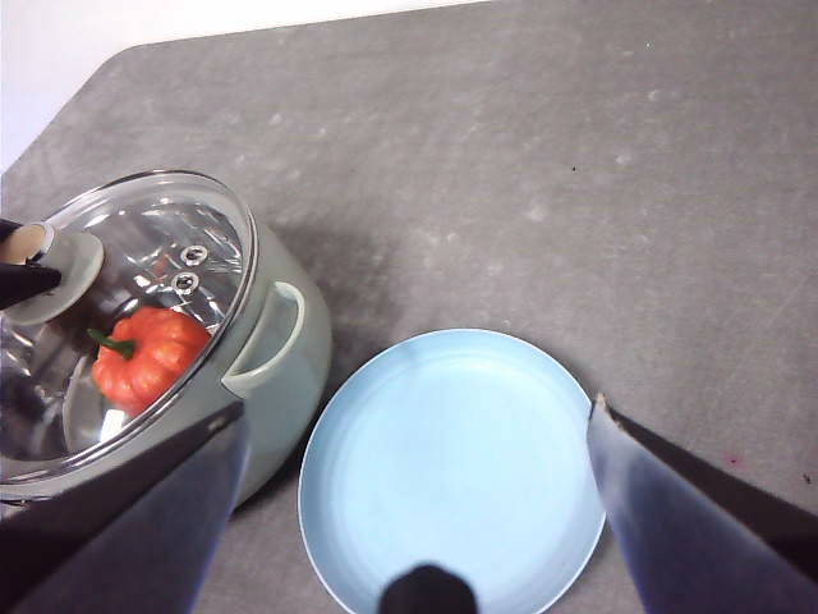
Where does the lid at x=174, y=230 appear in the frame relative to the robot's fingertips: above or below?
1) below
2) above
2)
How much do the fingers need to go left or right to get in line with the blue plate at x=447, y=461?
Right 0.8 inches.
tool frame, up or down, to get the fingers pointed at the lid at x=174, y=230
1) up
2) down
2)
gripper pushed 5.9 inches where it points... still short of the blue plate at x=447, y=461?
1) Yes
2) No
1)
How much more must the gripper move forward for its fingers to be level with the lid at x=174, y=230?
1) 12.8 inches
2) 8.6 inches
1)
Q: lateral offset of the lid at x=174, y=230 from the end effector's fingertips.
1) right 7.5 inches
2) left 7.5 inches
2)
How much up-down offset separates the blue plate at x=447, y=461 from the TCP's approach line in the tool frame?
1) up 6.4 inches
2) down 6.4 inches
2)
